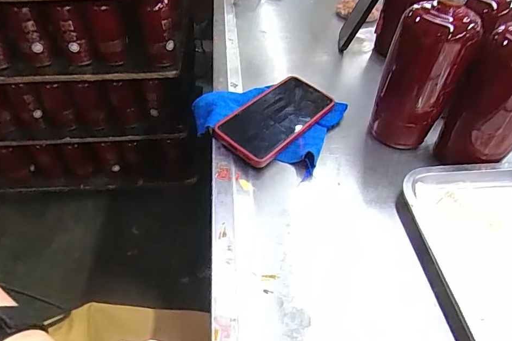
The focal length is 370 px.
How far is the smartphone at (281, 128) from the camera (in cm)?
49.3
